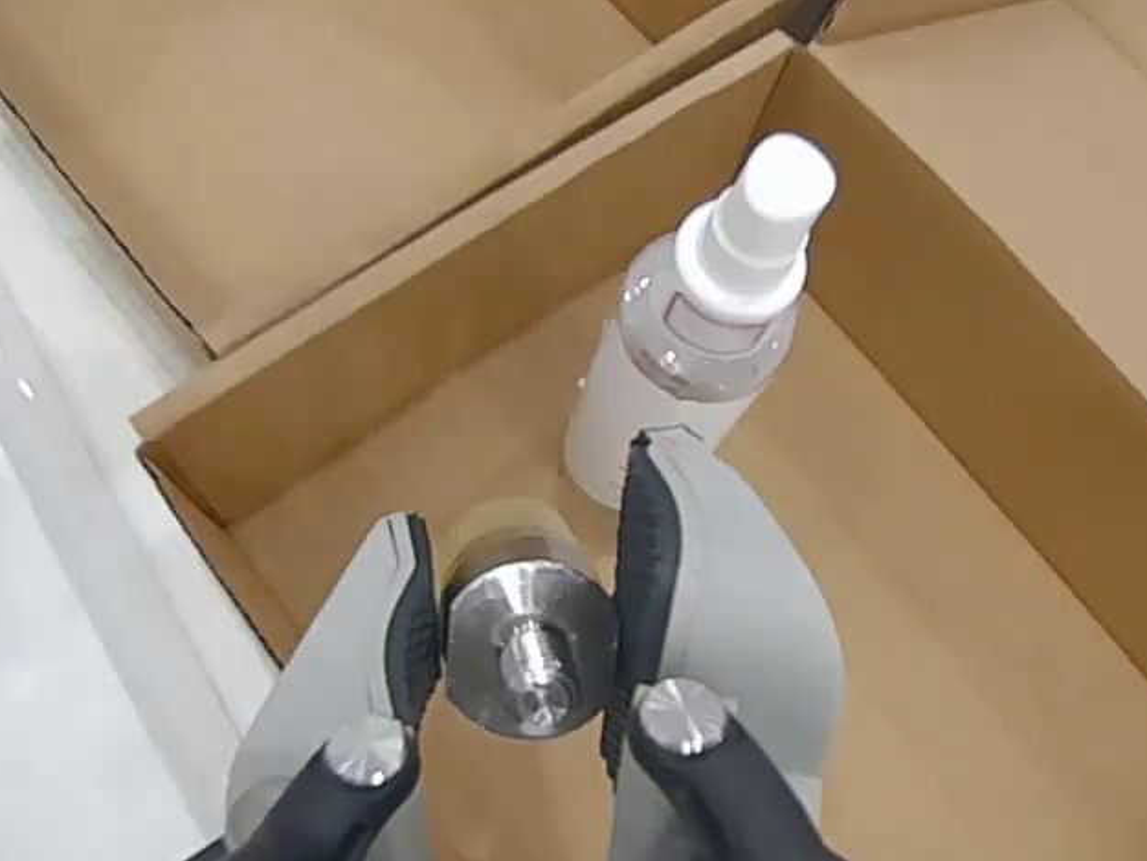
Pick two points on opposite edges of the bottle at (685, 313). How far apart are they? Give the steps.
Actual size ≈ 3.6 cm
Edges: (625, 288), (784, 355)
Size in the image = √((784 − 625)² + (355 − 288)²) = 173 px
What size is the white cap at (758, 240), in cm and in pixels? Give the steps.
Actual size ≈ 3.1 cm
Edges: (709, 295), (829, 161)
Size in the image = √((829 − 709)² + (295 − 161)²) = 180 px
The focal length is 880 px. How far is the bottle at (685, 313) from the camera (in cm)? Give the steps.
Distance from the camera = focal length × actual size ÷ size in the image = 880 × 3.6 ÷ 173 = 18.3 cm
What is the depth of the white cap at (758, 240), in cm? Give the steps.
Distance from the camera = focal length × actual size ÷ size in the image = 880 × 3.1 ÷ 180 = 15.2 cm
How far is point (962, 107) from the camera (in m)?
0.263
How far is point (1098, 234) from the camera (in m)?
0.263
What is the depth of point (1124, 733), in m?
0.266
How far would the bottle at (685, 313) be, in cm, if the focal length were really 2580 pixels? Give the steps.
Distance from the camera = focal length × actual size ÷ size in the image = 2580 × 3.6 ÷ 173 = 53.7 cm
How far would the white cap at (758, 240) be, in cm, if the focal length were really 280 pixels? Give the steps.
Distance from the camera = focal length × actual size ÷ size in the image = 280 × 3.1 ÷ 180 = 4.8 cm
